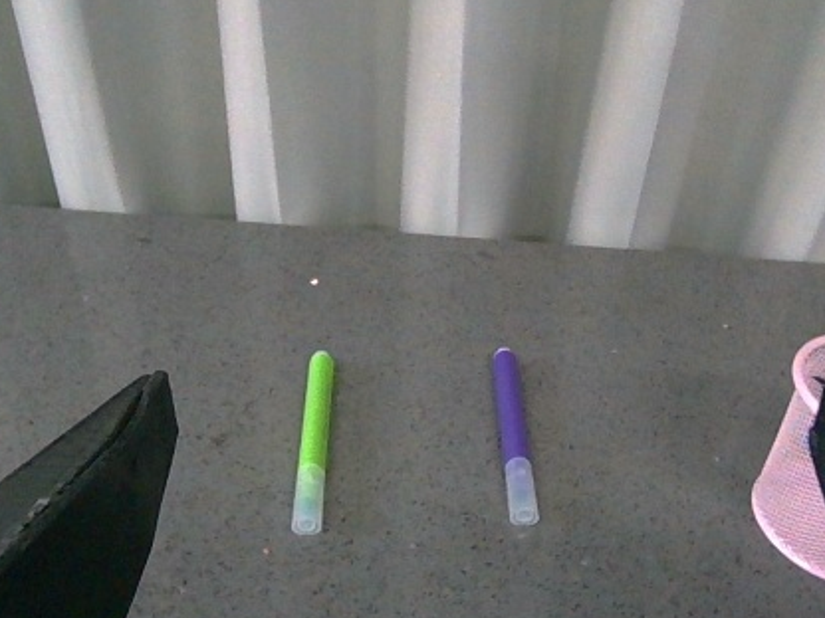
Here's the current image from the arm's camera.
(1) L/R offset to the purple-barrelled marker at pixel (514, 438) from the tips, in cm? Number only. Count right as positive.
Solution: 5.2
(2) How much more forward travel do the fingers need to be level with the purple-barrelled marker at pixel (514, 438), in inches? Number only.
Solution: 10.7
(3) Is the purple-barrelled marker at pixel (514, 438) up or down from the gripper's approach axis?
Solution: down
